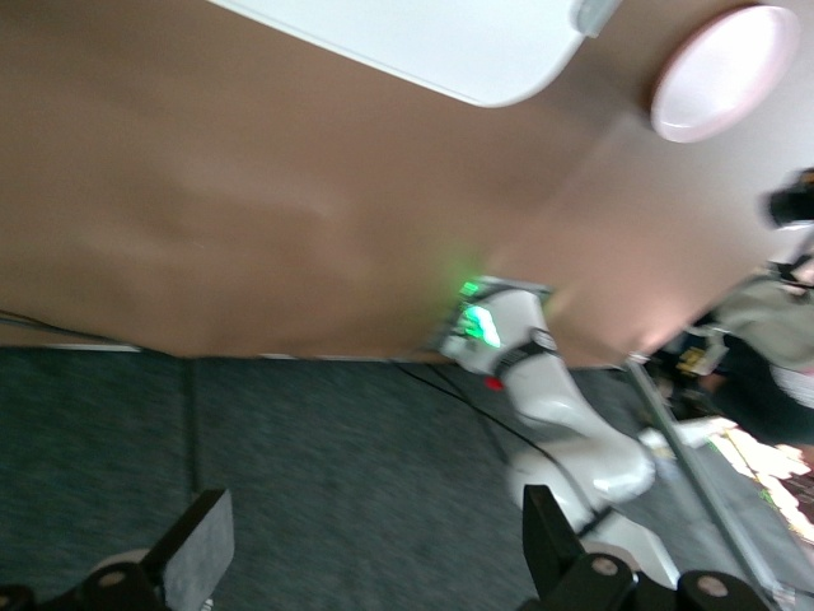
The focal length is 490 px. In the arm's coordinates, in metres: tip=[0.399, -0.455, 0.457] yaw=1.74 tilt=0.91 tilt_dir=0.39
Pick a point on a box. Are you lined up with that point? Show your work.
Box: at (420, 40)
Spot straight below the gripper: above the image
Offset right in the image ≈ 0.110 m
Offset up in the image ≈ -0.016 m
Image right, in the arm's axes = (cos(yaw), sin(yaw)) = (cos(1.74), sin(1.74)) = (-0.168, 0.986)
Image up, in the arm's axes = (-sin(yaw), cos(yaw)) = (-0.986, -0.168)
Move = offset right × image right + offset up × image up = 0.110 × (-0.168, 0.986) + (-0.016) × (-0.986, -0.168) = (-0.003, 0.111) m
New position = tip + move = (0.399, -0.455) + (-0.003, 0.111) = (0.396, -0.344) m
Distance to move = √((-0.003)² + 0.111²) = 0.111 m
Lined up (within 0.02 m)? 0.111 ≥ 0.02, so no
